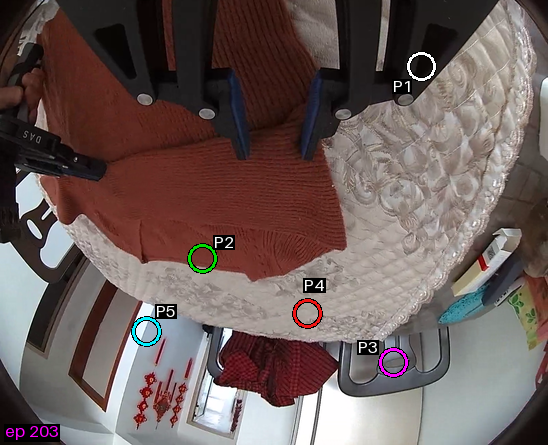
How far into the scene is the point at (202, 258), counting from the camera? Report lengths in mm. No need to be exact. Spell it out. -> two hundred fifty-one millimetres
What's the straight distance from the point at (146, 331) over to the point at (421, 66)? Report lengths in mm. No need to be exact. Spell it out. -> two thousand six hundred twenty-four millimetres
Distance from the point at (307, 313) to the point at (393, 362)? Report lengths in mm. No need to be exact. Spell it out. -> four hundred seventy-three millimetres
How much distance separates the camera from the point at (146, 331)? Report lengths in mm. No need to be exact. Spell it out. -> one thousand seven hundred eight millimetres
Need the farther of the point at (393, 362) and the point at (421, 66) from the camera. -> the point at (393, 362)
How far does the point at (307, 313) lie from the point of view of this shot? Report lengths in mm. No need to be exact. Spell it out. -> three hundred thirty-three millimetres
